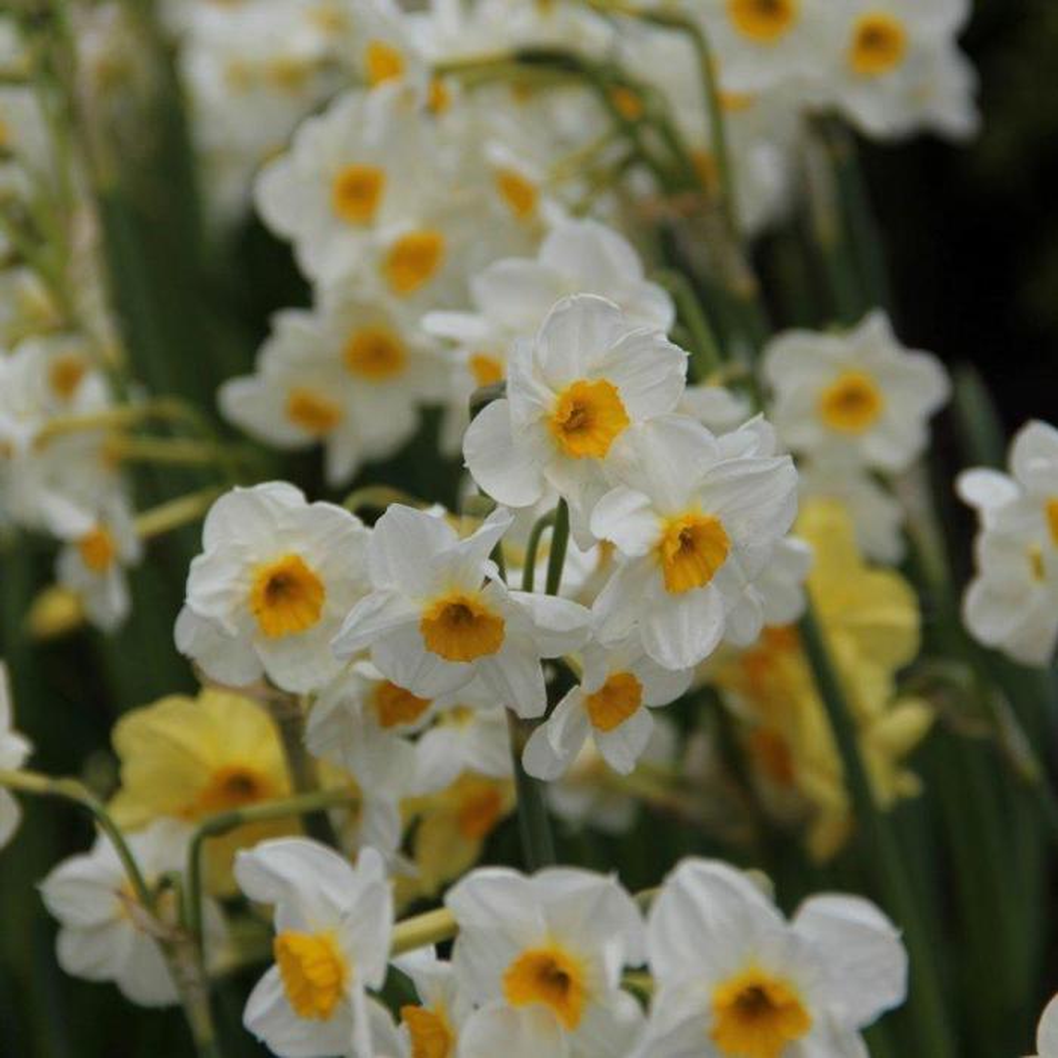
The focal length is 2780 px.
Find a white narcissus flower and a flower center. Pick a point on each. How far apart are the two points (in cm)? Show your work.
White narcissus flower: at (455, 612), depth ≈ 48.2 cm
Flower center: at (310, 972), depth ≈ 47.6 cm
Offset in the image plane ≈ 6.6 cm
Depth offset = 48.2 - 47.6 = 0.6 cm
Total distance = √(offset in the image plane² + depth offset²) = √(6.6² + 0.6²) = 6.6 cm
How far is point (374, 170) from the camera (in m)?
0.700
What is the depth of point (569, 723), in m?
0.484
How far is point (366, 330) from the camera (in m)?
0.715
